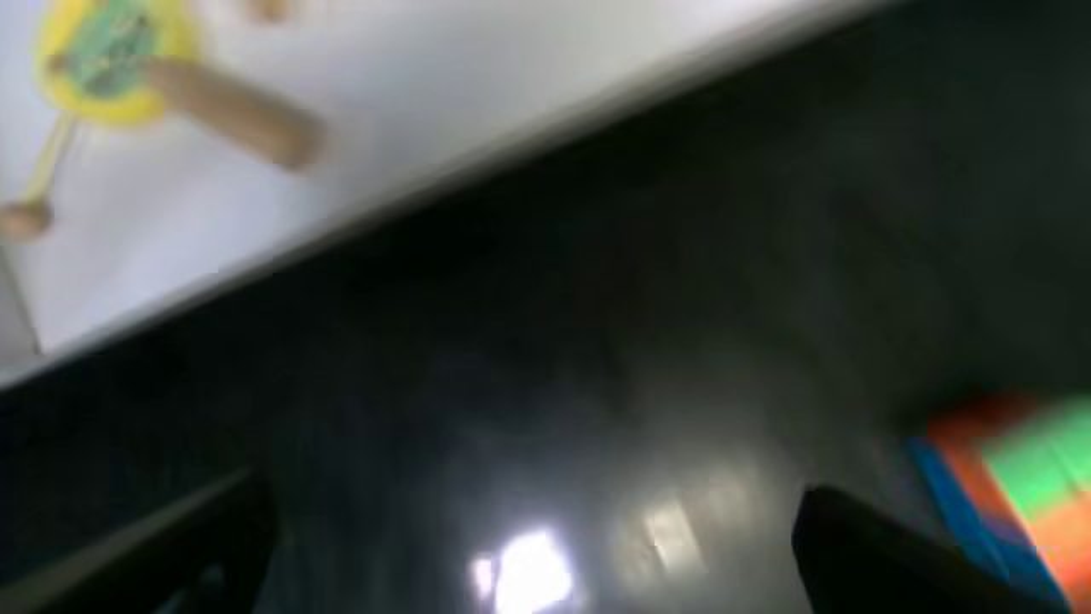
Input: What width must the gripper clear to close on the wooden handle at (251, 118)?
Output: Around 0.017m, I'd say.
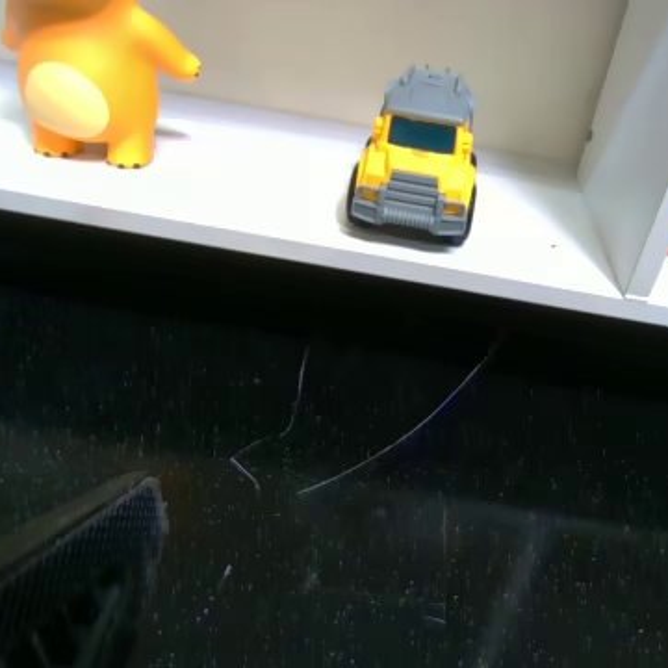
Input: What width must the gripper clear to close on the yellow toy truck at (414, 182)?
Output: Around 0.053m, I'd say.
